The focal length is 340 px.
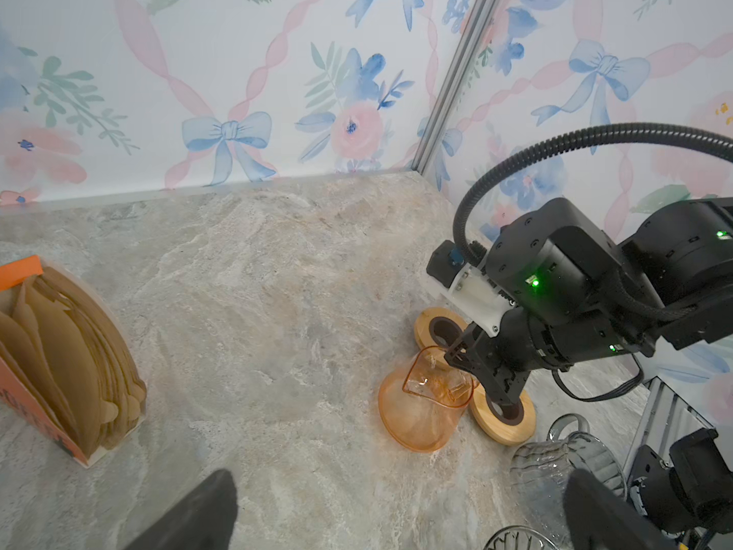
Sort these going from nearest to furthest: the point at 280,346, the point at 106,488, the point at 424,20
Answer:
the point at 106,488 < the point at 280,346 < the point at 424,20

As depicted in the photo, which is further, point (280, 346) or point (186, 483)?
point (280, 346)

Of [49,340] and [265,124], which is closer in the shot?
[49,340]

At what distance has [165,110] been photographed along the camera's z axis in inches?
20.94

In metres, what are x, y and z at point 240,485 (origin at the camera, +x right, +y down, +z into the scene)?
(-0.117, 0.186, 0.331)

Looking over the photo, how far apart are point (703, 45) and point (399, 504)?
0.767 m

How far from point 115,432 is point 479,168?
0.820 meters

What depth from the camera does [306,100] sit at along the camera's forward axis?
2.144 feet

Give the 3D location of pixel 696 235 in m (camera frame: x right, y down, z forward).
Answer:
(0.210, -0.024, 0.196)

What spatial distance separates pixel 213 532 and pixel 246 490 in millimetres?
288

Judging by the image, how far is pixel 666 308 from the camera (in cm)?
19.9

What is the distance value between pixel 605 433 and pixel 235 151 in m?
0.759

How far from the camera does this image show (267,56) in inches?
22.28

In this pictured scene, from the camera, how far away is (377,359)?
47.2cm

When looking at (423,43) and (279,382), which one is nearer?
(279,382)

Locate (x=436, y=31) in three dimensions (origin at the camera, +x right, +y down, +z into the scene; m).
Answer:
(0.152, -0.477, 0.729)

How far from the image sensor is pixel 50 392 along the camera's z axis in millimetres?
279

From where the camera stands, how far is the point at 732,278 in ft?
0.586

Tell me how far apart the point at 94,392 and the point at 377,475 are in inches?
10.60

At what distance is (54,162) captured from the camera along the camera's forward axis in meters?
0.494

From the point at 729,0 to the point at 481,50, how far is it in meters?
0.424

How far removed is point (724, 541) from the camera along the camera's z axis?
0.418 meters

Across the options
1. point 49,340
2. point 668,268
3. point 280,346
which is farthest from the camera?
point 280,346
